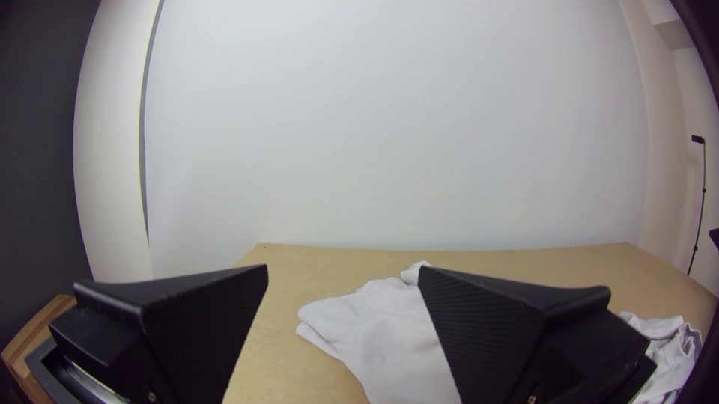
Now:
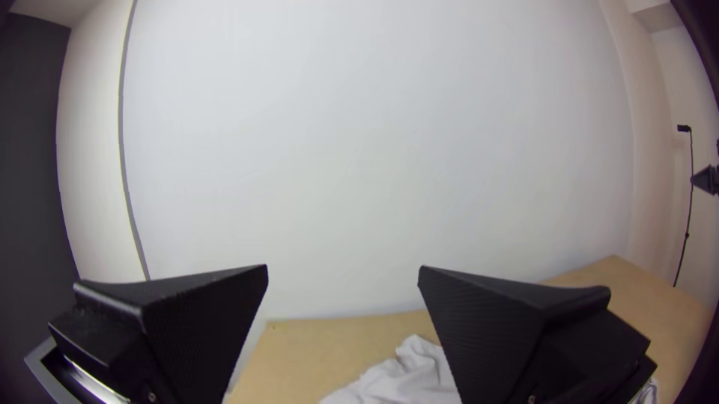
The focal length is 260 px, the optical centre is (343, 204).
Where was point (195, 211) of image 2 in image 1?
[206, 118]
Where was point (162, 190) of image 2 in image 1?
[177, 99]
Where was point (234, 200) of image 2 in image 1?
[247, 107]
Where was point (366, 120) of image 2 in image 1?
[388, 46]
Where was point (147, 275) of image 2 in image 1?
[142, 191]
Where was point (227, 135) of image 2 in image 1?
[253, 48]
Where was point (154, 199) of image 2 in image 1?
[167, 108]
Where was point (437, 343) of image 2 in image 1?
hidden
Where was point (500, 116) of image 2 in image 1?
[516, 67]
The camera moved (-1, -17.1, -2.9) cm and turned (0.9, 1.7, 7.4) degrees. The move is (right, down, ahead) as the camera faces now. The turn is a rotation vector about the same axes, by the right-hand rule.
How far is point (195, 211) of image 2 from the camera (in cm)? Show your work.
In image 1: (206, 118)
Lens distortion: too large to triangulate
Estimated depth ≈ 56.0 cm
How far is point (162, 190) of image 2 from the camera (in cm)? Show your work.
In image 1: (177, 99)
Lens distortion: too large to triangulate
Estimated depth ≈ 55.1 cm
